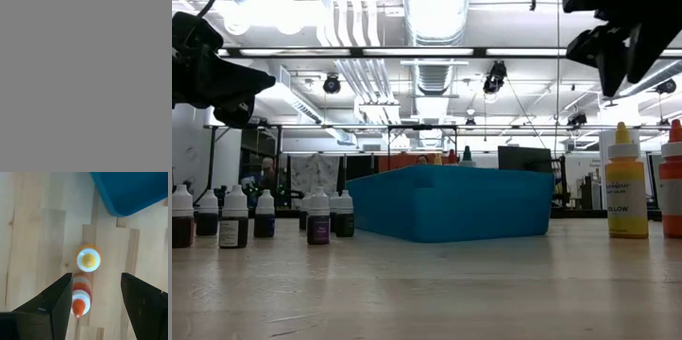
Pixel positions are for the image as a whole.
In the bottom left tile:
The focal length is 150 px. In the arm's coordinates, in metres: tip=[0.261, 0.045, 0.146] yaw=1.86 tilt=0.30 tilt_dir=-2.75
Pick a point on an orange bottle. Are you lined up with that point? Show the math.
Orange bottle: pixel (80, 294)
Going straight down, the gripper lands at: (96, 269)
Error right in the picture ≈ -0.017 m
Error up in the picture ≈ -0.030 m
Picture right, in the arm's axes = (cos(yaw), sin(yaw)) = (cos(1.86), sin(1.86)) = (-0.285, 0.958)
Picture up, in the arm's axes = (-sin(yaw), cos(yaw)) = (-0.958, -0.285)
Move = error right × picture right + error up × picture up = -0.017 × (-0.285, 0.958) + (-0.030) × (-0.958, -0.285) = (0.034, -0.008) m
Goal = tip + move = (0.261, 0.045) + (0.034, -0.008) = (0.295, 0.037) m
Distance to move = √(0.034² + (-0.008)²) = 0.035 m
Lined up (within 0.02 m)? 0.035 ≥ 0.02, so no
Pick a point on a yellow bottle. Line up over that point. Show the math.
Yellow bottle: pixel (88, 259)
Going straight down, the gripper lands at: (96, 269)
Error right in the picture ≈ -0.008 m
Error up in the picture ≈ 0.011 m
Picture right, in the arm's axes = (cos(yaw), sin(yaw)) = (cos(1.86), sin(1.86)) = (-0.285, 0.958)
Picture up, in the arm's axes = (-sin(yaw), cos(yaw)) = (-0.958, -0.285)
Move = error right × picture right + error up × picture up = -0.008 × (-0.285, 0.958) + 0.011 × (-0.958, -0.285) = (-0.008, -0.011) m
Goal = tip + move = (0.261, 0.045) + (-0.008, -0.011) = (0.253, 0.034) m
Distance to move = √((-0.008)² + (-0.011)²) = 0.014 m
Lined up already (within 0.02 m)? 0.014 < 0.02, so yes
